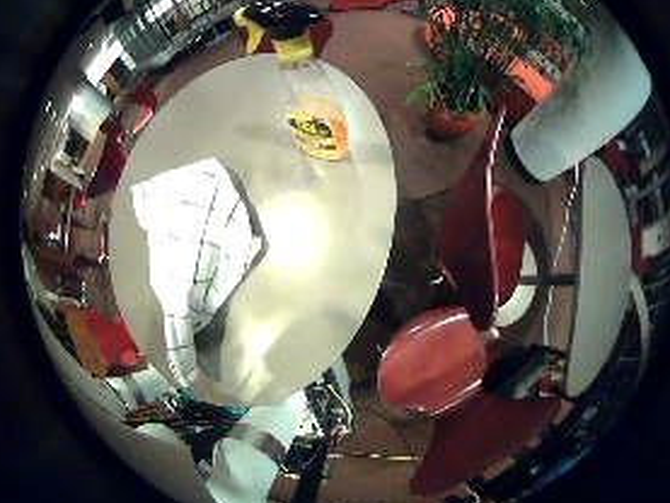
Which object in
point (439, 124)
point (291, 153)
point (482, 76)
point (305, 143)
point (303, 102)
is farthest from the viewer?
point (439, 124)

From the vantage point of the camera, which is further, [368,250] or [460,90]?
[460,90]

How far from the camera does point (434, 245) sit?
99.7cm

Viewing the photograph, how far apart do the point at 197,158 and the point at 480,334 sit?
1029 millimetres

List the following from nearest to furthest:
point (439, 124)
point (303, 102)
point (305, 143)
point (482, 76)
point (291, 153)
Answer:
point (303, 102) < point (305, 143) < point (291, 153) < point (482, 76) < point (439, 124)

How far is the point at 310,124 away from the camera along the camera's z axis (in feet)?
0.63

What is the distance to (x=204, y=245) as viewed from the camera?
0.793ft

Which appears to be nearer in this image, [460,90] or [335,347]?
[335,347]

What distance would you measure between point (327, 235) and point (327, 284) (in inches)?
2.73

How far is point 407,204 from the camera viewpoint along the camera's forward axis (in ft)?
3.37

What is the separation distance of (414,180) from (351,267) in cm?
102.3

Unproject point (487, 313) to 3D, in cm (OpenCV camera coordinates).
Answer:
(23.7, 11.1, 22.9)

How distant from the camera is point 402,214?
1.02 m

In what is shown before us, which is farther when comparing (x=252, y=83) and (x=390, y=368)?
(x=390, y=368)

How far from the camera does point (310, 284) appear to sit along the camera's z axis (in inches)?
10.44

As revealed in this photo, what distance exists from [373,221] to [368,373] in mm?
1075

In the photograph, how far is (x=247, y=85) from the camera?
31.6 cm

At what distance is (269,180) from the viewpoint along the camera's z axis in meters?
0.28

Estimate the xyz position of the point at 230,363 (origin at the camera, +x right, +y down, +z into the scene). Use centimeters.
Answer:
(-18.3, 20.2, 27.5)

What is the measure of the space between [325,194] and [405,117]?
1.30m

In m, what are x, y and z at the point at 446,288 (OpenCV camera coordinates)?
(0.612, 0.231, 0.913)

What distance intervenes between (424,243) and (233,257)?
1009mm

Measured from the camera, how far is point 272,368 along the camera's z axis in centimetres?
26.6
